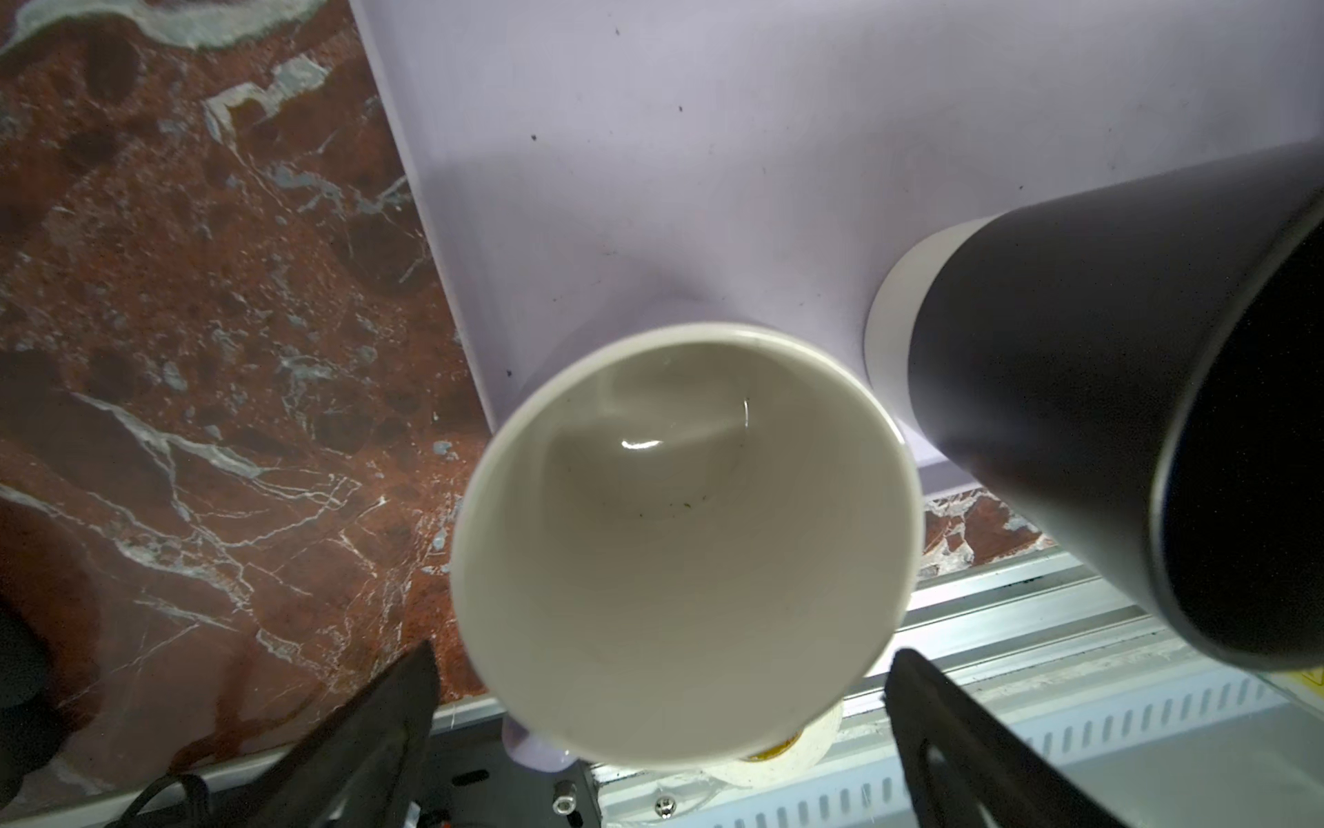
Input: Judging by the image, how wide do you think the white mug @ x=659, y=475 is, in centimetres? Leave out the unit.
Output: 8.5
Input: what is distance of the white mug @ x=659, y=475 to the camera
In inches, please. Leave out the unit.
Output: 6.6
